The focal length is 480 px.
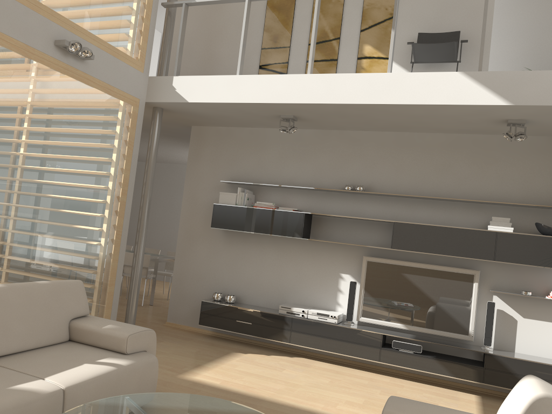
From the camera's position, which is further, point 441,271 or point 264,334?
point 264,334

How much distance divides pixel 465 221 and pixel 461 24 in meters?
2.21

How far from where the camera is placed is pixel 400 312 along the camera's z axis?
5221mm

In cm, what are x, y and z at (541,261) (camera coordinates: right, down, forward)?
(255, 52, 459)

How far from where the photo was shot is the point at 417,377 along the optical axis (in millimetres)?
5167

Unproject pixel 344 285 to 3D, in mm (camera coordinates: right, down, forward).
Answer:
(799, 912, 5557)

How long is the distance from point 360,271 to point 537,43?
3714 mm

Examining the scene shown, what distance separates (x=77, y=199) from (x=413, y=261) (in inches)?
141

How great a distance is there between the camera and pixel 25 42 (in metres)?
3.97

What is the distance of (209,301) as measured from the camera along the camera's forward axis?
5.84 m

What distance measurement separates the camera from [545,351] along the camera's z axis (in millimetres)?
4770

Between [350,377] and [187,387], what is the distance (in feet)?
5.79

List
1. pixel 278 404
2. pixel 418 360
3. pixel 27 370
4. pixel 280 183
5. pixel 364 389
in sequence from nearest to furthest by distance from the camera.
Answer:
1. pixel 27 370
2. pixel 278 404
3. pixel 364 389
4. pixel 418 360
5. pixel 280 183

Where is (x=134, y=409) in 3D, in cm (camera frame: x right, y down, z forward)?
(-75, 107, 253)

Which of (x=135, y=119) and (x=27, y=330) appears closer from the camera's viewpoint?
(x=27, y=330)

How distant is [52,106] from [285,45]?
304cm

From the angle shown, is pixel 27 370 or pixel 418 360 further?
pixel 418 360

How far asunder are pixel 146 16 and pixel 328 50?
7.12ft

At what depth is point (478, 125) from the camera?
4.83m

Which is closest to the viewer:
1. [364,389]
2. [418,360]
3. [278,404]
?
[278,404]

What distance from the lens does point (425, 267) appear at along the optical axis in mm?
5169

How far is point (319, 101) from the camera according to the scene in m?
4.71

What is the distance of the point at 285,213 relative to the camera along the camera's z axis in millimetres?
5588
